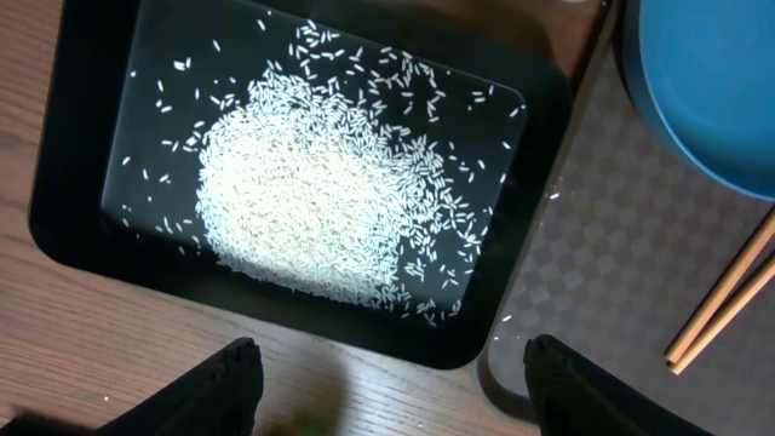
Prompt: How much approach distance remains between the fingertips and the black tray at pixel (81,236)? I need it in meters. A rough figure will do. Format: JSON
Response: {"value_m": 0.14}

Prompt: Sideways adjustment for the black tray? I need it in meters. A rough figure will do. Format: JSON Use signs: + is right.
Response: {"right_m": -0.19}

